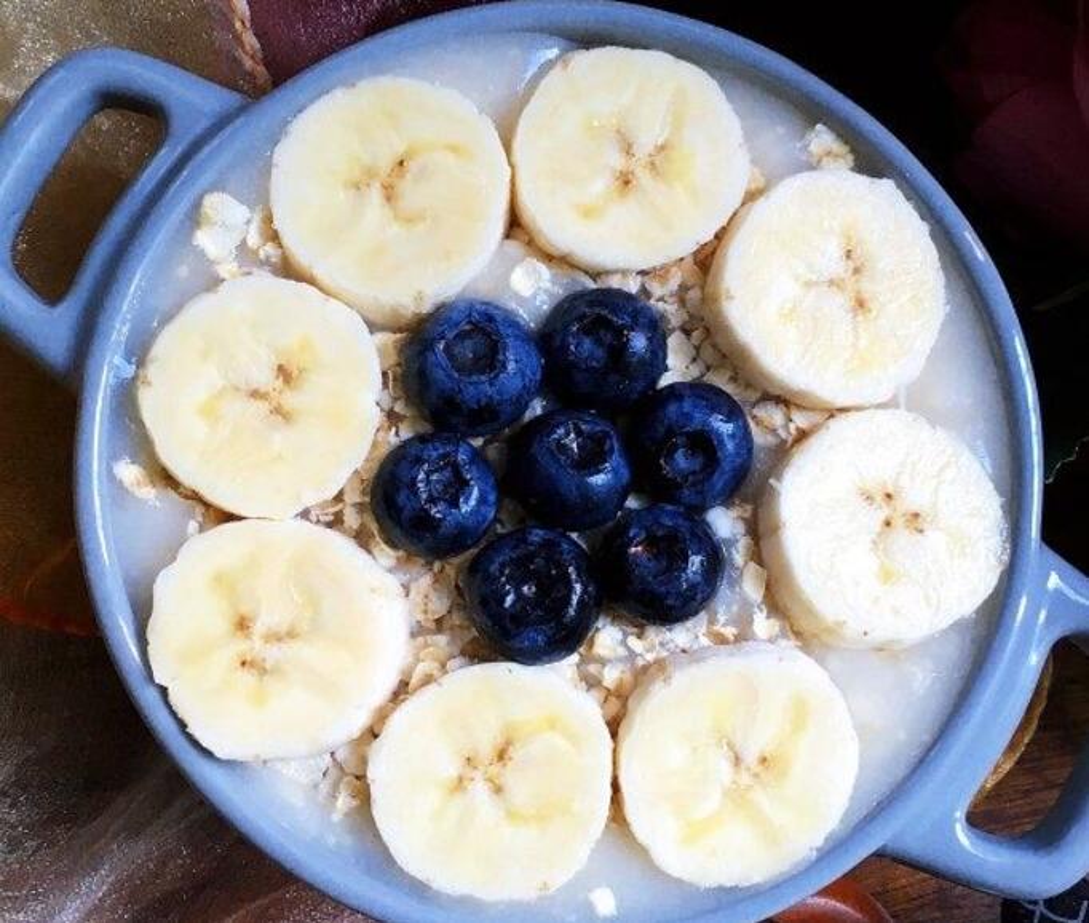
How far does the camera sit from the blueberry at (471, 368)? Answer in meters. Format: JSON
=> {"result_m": 0.293}
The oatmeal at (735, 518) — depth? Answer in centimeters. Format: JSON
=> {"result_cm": 30.9}
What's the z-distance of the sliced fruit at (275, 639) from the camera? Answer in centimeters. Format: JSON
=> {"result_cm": 29.9}
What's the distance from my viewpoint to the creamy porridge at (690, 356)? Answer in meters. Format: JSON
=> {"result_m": 0.309}
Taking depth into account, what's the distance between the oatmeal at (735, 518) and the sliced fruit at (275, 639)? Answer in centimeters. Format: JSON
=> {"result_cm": 6.0}
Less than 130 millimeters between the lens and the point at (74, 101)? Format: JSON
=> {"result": false}
